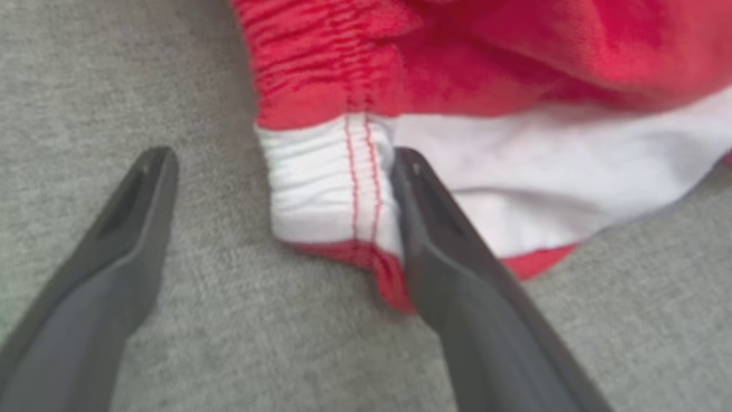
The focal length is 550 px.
**Along the viewing direction, how far away is the surface at column 596, row 130? Round it. Say it as you would aloud.**
four inches

**For this image, determine the depth of the surface at column 645, row 90. Round it. Say it as you would aloud.**
four inches

**please estimate depth for the surface at column 721, row 218
Round it. Say it as you would aloud.**
six inches

**Which is nearer in depth, the surface at column 100, row 269 or the surface at column 728, row 98?**
the surface at column 100, row 269

